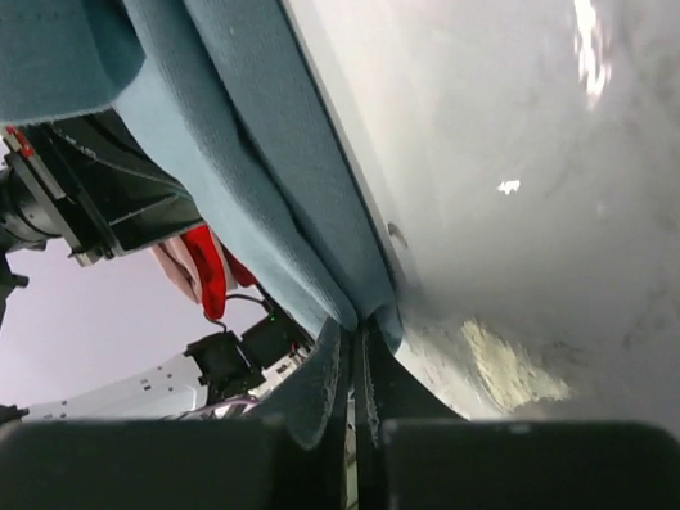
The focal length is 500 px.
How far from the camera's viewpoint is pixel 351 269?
12.5 cm

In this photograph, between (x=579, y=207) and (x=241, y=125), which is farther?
(x=241, y=125)

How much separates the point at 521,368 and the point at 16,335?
0.95 m

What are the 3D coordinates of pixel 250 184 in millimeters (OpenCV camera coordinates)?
(-20, -16, 113)

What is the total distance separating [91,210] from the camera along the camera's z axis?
32.1 centimetres

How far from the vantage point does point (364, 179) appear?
0.10 metres

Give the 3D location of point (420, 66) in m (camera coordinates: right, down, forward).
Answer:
(0.010, -0.024, 0.063)

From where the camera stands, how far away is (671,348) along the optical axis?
0.05 m

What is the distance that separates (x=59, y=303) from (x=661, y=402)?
3.131 feet

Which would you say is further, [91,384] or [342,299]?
[91,384]

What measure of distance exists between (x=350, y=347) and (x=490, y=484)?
8.9 cm

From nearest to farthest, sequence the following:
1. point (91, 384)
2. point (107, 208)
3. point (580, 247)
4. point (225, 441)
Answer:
point (225, 441)
point (580, 247)
point (107, 208)
point (91, 384)

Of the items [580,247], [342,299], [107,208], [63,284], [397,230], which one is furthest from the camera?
[63,284]

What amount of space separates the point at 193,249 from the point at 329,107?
0.57 m

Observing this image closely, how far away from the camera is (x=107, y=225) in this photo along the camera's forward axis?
324 millimetres

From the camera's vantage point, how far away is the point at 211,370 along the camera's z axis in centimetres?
65.1

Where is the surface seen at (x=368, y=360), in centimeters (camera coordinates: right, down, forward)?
(0.6, 2.2, 10.5)

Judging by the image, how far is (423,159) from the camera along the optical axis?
0.252 ft

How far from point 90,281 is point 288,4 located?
2.951 feet

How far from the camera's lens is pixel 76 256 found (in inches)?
12.65

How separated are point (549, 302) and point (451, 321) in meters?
0.04

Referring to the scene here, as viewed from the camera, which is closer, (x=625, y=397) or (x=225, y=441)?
(x=225, y=441)

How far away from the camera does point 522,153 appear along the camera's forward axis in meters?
0.06
